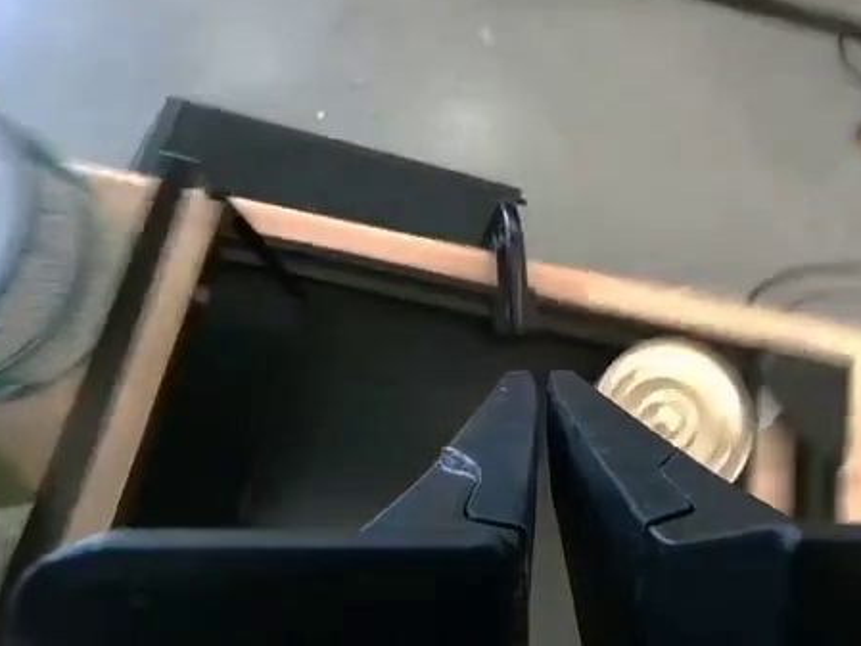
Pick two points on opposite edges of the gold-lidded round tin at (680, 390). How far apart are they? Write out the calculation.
Real size ≈ 9.5 cm
Endpoints: (625, 352), (753, 441)
Apparent size = √((753 − 625)² + (441 − 352)²) = 156 px
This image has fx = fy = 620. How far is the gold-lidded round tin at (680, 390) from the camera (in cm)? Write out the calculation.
Depth = focal length × real size ÷ apparent size = 620 × 9.5 ÷ 156 = 37.8 cm
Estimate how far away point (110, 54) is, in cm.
134.4
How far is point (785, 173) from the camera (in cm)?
147.5
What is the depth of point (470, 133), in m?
1.403
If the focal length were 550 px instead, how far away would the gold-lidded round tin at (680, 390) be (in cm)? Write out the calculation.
Depth = focal length × real size ÷ apparent size = 550 × 9.5 ÷ 156 = 33.5 cm
